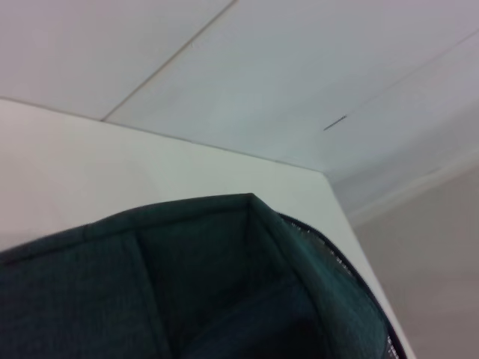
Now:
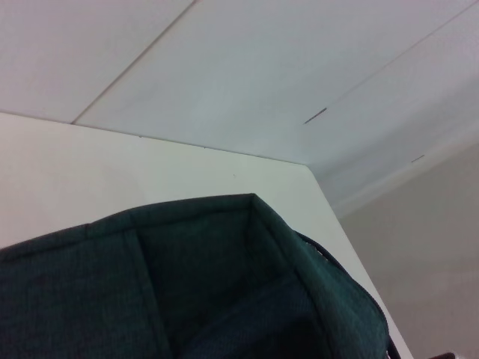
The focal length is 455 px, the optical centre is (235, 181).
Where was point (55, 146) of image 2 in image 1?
[84, 142]
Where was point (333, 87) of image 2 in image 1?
[353, 95]
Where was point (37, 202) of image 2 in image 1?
[66, 194]
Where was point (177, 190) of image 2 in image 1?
[196, 190]
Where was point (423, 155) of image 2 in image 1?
[440, 168]
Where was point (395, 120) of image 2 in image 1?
[413, 131]
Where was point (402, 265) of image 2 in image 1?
[415, 277]
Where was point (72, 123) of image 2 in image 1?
[102, 120]
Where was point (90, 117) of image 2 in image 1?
[118, 116]
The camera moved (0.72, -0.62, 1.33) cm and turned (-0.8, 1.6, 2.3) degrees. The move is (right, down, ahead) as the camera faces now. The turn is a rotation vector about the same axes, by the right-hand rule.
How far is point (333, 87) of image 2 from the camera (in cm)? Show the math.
In image 1: (353, 95)
Lens distortion: small
With the camera's turn undone = (353, 95) rotated by (0.8, -1.6, -2.3) degrees = (336, 85)
Shift in x = 336 − 333 = 3 px, too small to triangulate
Depth ≈ 64.3 cm
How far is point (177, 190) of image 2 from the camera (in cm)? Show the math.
In image 1: (196, 190)
Lens distortion: small
With the camera's turn undone = (196, 190) rotated by (0.8, -1.6, -2.3) degrees = (183, 185)
Shift in x = 183 − 177 = 6 px, too small to triangulate
Depth ≈ 56.7 cm
